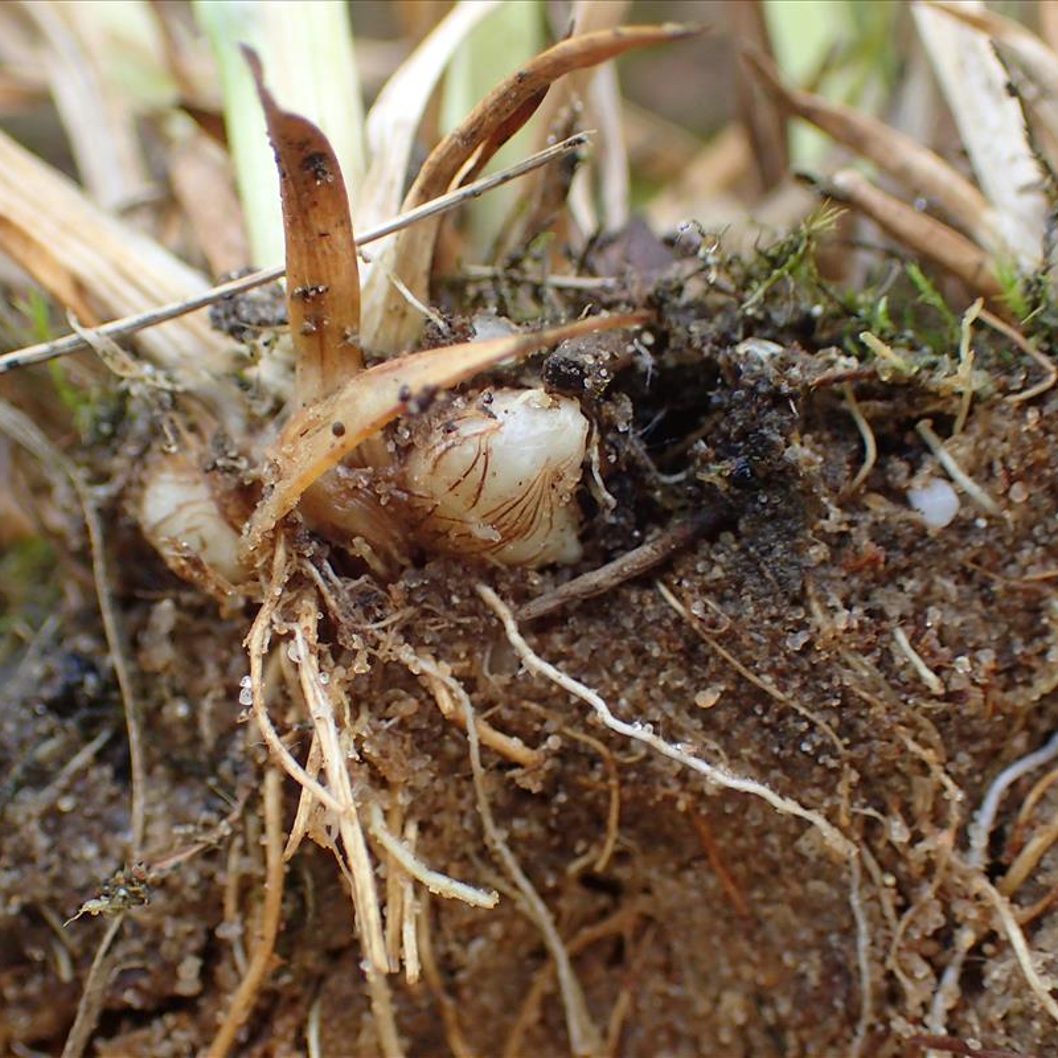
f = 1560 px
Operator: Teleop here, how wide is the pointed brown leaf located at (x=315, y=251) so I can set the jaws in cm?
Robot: Around 0.3 cm, I'd say.
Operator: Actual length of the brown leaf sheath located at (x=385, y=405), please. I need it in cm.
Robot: Maybe 1.7 cm.
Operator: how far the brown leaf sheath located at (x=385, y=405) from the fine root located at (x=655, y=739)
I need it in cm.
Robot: Somewhere around 1.8 cm.
